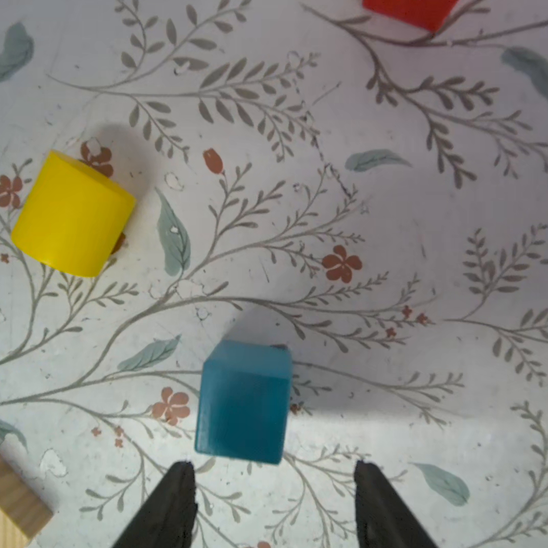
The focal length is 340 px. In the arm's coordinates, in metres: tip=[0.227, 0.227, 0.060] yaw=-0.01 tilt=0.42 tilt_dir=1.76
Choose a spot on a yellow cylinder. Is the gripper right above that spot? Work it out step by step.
Yellow cylinder: at (78, 209)
Going straight down, the gripper lands at: (275, 447)
Error right in the picture ≈ -0.063 m
Error up in the picture ≈ 0.072 m
Picture right, in the arm's axes = (cos(yaw), sin(yaw)) = (cos(-0.01), sin(-0.01)) = (1.000, -0.010)
Picture up, in the arm's axes = (-sin(yaw), cos(yaw)) = (0.010, 1.000)
Move = error right * picture right + error up * picture up = -0.063 * (1.000, -0.010) + 0.072 * (0.010, 1.000) = (-0.062, 0.073) m
New position = tip + move = (0.227, 0.227) + (-0.062, 0.073) = (0.165, 0.300) m
Distance to move = sqrt((-0.062)^2 + 0.073^2) = 0.096 m
Lined up (within 0.02 m)? 0.096 >= 0.02, so no
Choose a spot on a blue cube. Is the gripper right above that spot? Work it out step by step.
Blue cube: at (245, 386)
Going straight down, the gripper lands at: (275, 447)
Error right in the picture ≈ -0.009 m
Error up in the picture ≈ 0.020 m
Picture right, in the arm's axes = (cos(yaw), sin(yaw)) = (cos(-0.01), sin(-0.01)) = (1.000, -0.010)
Picture up, in the arm's axes = (-sin(yaw), cos(yaw)) = (0.010, 1.000)
Move = error right * picture right + error up * picture up = -0.009 * (1.000, -0.010) + 0.020 * (0.010, 1.000) = (-0.009, 0.020) m
New position = tip + move = (0.227, 0.227) + (-0.009, 0.020) = (0.218, 0.247) m
Distance to move = sqrt((-0.009)^2 + 0.020^2) = 0.022 m
Lined up (within 0.02 m)? 0.022 >= 0.02, so no
